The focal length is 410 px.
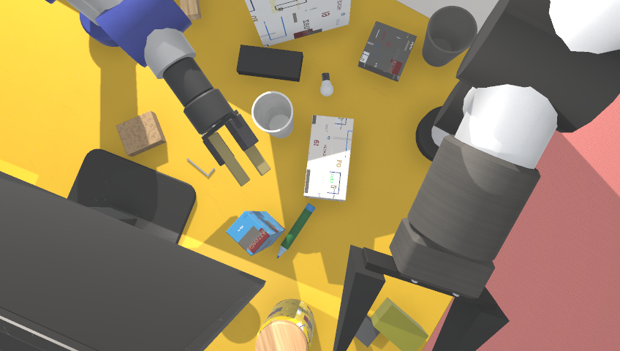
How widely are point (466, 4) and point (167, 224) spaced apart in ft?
3.148

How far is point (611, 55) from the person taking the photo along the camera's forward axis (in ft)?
0.751

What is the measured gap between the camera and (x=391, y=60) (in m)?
0.704

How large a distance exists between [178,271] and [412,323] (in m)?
0.375

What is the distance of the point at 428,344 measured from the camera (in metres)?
1.284

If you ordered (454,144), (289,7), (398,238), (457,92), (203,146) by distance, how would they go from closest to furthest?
(454,144), (398,238), (457,92), (289,7), (203,146)

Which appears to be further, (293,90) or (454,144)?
(293,90)

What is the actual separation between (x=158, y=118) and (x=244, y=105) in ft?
0.530

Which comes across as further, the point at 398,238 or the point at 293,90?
the point at 293,90

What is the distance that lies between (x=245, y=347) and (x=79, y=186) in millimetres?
413

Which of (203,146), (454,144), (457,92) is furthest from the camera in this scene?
(203,146)

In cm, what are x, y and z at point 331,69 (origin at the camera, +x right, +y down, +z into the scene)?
(3.9, -19.2, 73.6)

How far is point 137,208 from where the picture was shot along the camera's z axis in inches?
28.44

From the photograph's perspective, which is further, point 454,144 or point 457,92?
point 457,92

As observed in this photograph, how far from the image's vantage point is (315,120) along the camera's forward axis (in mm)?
651

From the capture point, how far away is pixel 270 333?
1.834 ft

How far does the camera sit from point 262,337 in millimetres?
559

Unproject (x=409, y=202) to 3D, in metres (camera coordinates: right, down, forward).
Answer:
(0.173, 0.047, 0.707)

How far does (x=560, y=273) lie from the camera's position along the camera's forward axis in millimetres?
1281

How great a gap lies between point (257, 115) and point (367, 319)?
0.375m

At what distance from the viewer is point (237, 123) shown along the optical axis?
1.785 feet

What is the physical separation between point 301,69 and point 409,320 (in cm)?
46.5

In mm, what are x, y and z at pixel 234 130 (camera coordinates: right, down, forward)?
(-101, -60, 542)
